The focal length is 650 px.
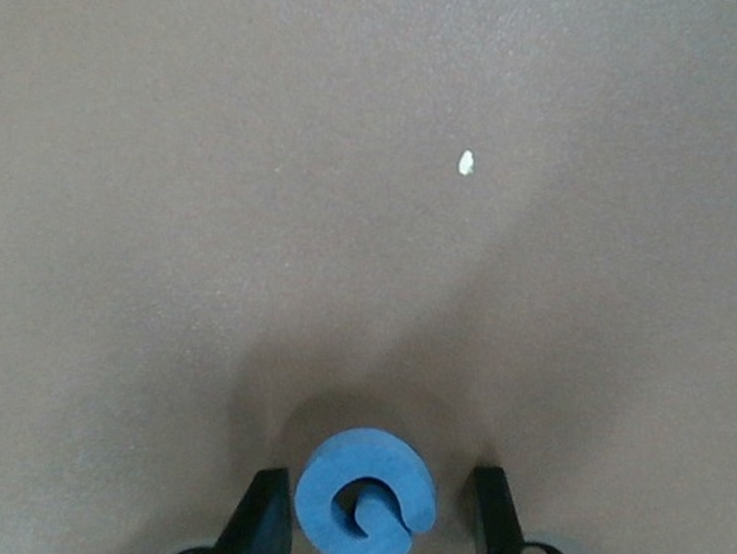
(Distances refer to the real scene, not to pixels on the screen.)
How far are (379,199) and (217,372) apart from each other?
0.058 metres

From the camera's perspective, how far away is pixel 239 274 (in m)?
0.156

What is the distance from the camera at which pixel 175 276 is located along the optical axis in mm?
158

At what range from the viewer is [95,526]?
6.74 inches

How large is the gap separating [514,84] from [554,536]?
109 millimetres

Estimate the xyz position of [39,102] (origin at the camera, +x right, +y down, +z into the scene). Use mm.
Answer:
(-76, -41, 155)

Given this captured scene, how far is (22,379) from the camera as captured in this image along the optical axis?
167mm

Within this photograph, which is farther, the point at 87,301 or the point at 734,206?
the point at 87,301

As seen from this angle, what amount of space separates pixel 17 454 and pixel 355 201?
10.8cm

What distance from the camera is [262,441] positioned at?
0.162 m

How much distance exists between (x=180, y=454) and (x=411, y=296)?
7.0 cm

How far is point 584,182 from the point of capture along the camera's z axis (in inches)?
5.60

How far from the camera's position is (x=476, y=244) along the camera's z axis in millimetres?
148

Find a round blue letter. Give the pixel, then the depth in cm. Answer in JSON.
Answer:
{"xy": [322, 508], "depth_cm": 15.3}

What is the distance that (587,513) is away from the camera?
155 millimetres

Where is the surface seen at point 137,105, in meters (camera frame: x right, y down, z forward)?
(-0.053, -0.039, 0.152)

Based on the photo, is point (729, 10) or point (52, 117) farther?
point (52, 117)
